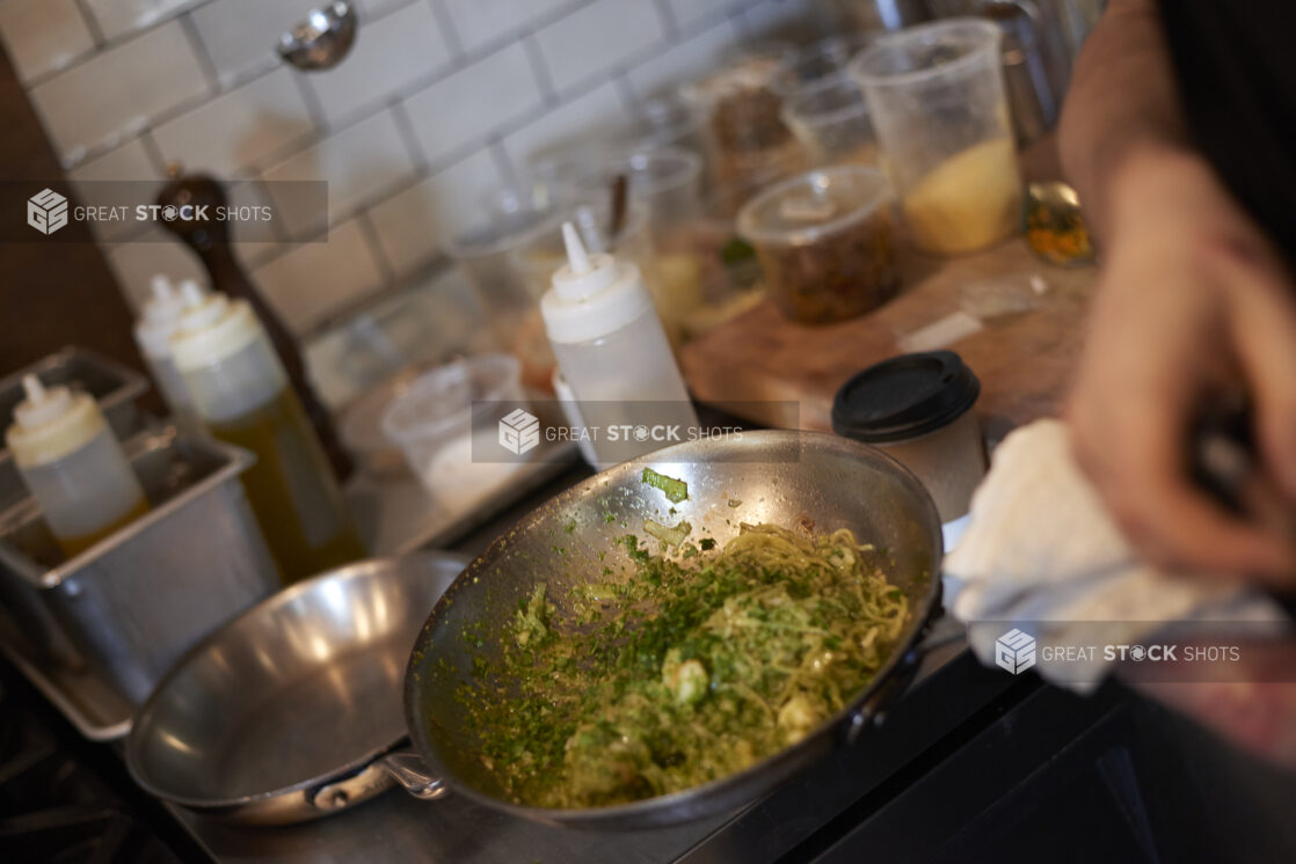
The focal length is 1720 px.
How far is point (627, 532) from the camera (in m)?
0.896
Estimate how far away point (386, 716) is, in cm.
98.5
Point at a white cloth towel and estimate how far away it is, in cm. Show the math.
Pixel: (1069, 565)
Edge pixels: (970, 513), (1284, 624)
Span in pixels = √((1284 - 970)² + (624 - 513)²) = 333 px
Physical span ≈ 13.6 cm
Depth = focal length × physical span / span in pixels = 1720 × 13.6 / 333 = 70.2 cm
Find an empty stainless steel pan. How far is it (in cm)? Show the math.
Pixel: (293, 698)
Edge pixels: (161, 797), (467, 561)
Span in pixels = √((467 - 161)² + (797 - 561)²) = 386 px
Physical span ≈ 22.4 cm
Depth = focal length × physical span / span in pixels = 1720 × 22.4 / 386 = 99.8 cm
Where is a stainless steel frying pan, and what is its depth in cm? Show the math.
Pixel: (712, 485)
Edge pixels: (408, 708), (922, 485)
Span in pixels = √((922 - 408)² + (708 - 485)²) = 560 px
Physical span ≈ 27.6 cm
Depth = focal length × physical span / span in pixels = 1720 × 27.6 / 560 = 84.8 cm
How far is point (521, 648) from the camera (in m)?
0.871
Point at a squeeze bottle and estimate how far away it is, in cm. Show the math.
Pixel: (264, 430)
Edge pixels: (189, 283), (332, 568)
Span in pixels = √((332 - 189)² + (568 - 283)²) = 319 px
Physical span ≈ 20.5 cm
Depth = focal length × physical span / span in pixels = 1720 × 20.5 / 319 = 110.5 cm
